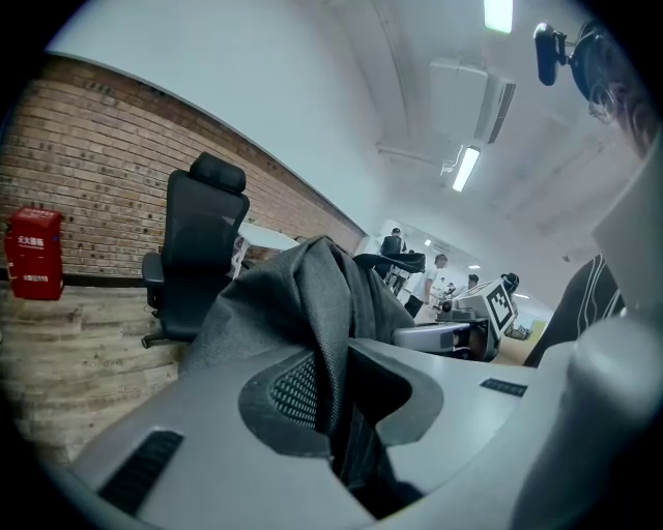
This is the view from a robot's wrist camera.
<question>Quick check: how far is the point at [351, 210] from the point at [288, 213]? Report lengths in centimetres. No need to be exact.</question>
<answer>roughly 126 cm</answer>
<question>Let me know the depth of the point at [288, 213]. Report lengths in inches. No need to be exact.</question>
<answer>It's roughly 71 in from the lens.</answer>
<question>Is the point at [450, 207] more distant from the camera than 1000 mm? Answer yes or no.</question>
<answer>yes</answer>
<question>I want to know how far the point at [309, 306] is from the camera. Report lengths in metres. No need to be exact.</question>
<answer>The point at [309, 306] sits about 0.10 m away.</answer>
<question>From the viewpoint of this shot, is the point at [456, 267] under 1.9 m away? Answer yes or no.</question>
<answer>no</answer>
